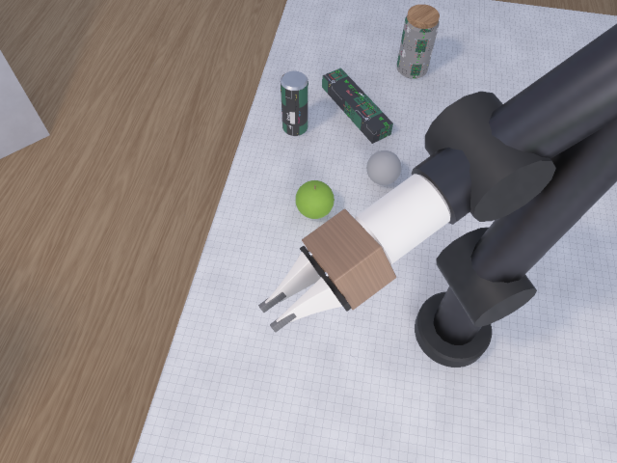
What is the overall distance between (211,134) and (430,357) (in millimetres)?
1500

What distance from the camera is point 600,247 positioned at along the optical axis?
0.959m

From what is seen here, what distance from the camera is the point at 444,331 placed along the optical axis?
2.642 ft

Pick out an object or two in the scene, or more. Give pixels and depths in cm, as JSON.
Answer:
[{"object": "can", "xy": [294, 102], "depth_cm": 101.1}, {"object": "ball", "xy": [384, 167], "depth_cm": 97.9}, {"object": "jar", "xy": [417, 40], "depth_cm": 110.0}, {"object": "box", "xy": [357, 105], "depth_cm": 109.6}]

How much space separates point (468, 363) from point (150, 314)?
3.756 ft

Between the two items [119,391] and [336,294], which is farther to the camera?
[119,391]

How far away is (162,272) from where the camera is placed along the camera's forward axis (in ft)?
5.811

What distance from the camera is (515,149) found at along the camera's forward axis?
485 mm

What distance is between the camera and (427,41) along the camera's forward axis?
1.103 metres

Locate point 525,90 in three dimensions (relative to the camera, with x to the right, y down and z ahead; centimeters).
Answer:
(20.2, -13.1, 48.4)

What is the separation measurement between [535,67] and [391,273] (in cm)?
94.1

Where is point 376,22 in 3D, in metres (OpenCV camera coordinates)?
(0.169, -0.519, 1.300)

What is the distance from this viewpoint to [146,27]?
2444mm

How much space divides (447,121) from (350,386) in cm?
46.7

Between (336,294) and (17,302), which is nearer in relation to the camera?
(336,294)

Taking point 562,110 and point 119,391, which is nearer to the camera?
point 562,110

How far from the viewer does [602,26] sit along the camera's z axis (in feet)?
4.276

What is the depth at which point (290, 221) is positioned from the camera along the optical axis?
98.5cm
